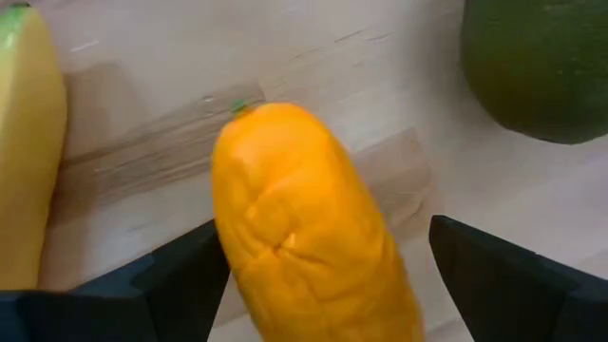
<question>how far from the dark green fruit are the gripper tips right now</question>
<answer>The distance separating the dark green fruit from the fingertips is 7.7 centimeters.</answer>
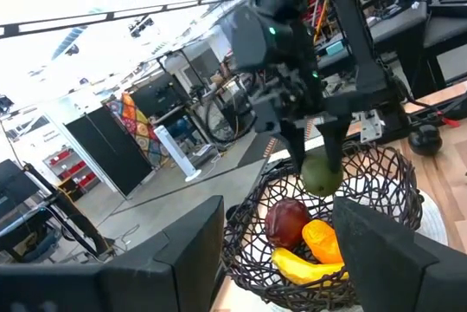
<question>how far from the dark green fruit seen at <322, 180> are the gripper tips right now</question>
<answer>The distance separating the dark green fruit seen at <322, 180> from the fingertips is 29.1 centimeters.</answer>
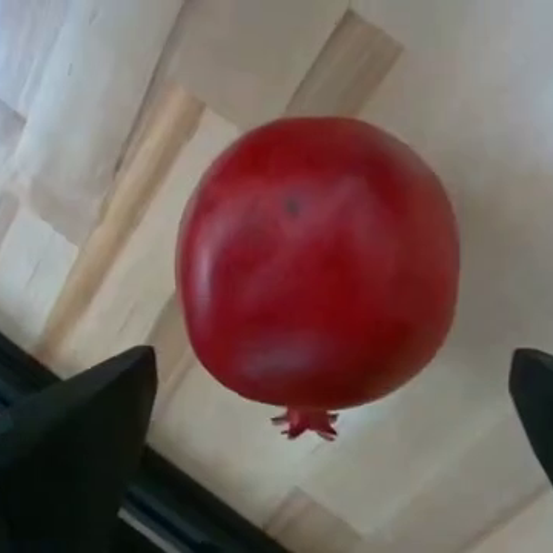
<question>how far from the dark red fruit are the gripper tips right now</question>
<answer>The distance separating the dark red fruit from the fingertips is 2.2 centimeters.</answer>
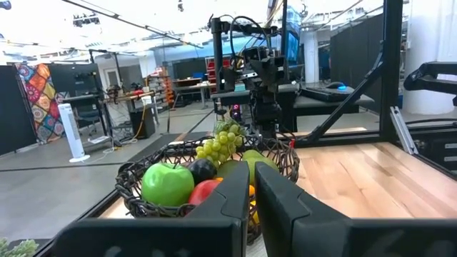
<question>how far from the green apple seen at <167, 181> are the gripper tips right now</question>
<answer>The distance separating the green apple seen at <167, 181> from the fingertips is 20.7 centimeters.</answer>
